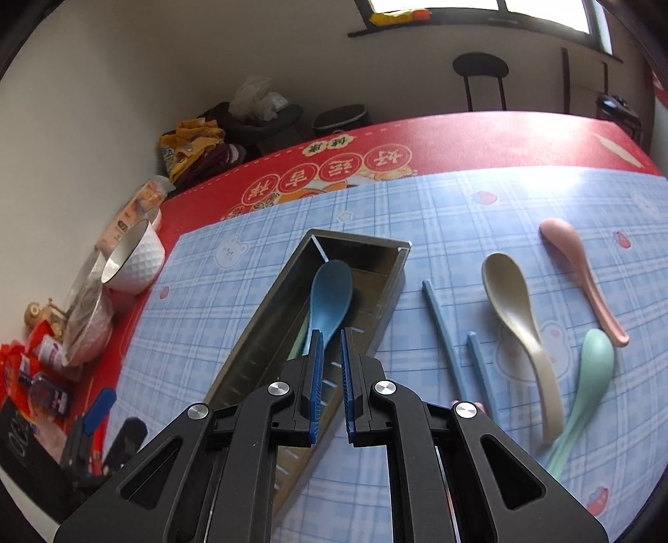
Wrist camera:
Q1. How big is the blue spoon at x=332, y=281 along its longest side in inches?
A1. About 2.9 inches.

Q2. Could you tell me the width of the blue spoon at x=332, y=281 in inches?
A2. About 1.3 inches.

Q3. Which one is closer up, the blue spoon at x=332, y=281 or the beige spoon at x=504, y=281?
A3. The beige spoon.

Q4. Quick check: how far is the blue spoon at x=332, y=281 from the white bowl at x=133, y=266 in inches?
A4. About 13.5 inches.

